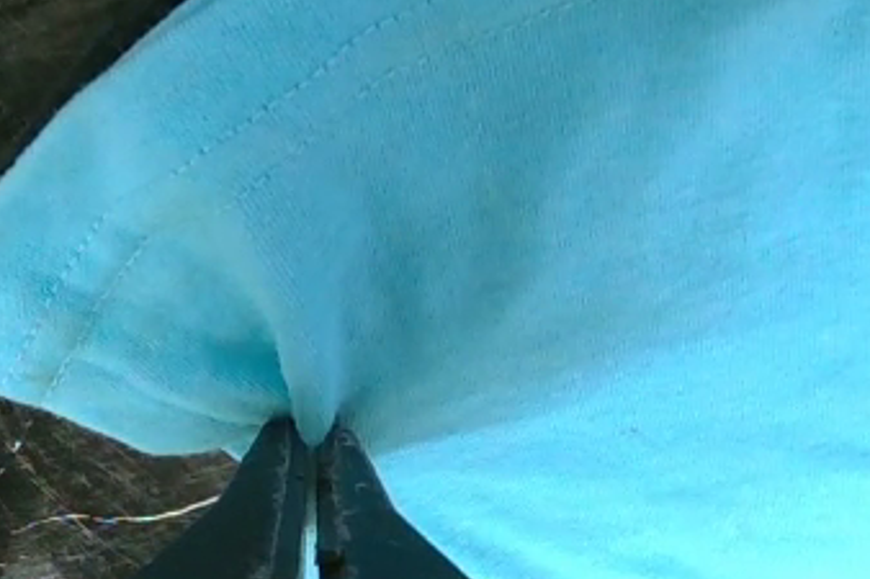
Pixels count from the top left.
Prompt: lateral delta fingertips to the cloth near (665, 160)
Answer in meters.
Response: Right: 0.042 m.

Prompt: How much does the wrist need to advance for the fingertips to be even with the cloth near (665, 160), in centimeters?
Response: 1.0 cm.

